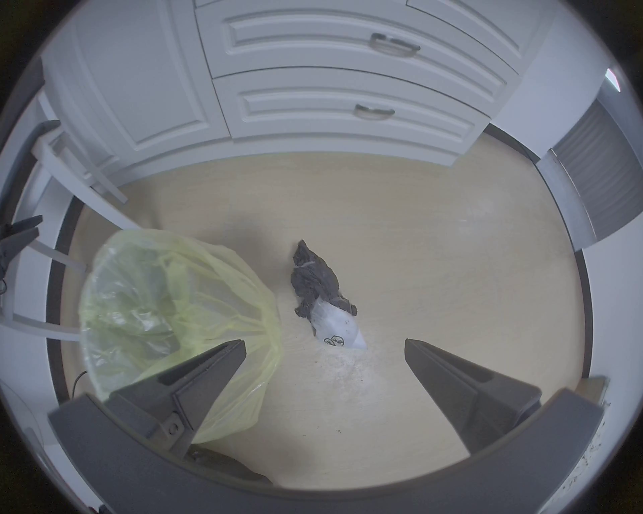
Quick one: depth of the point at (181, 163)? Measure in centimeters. approximately 45.7 cm
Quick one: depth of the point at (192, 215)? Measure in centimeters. approximately 41.5 cm
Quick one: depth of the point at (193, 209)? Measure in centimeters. approximately 42.2 cm
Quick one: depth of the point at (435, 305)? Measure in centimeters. approximately 38.4 cm
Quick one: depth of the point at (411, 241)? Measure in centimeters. approximately 43.5 cm
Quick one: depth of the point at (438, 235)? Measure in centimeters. approximately 44.9 cm
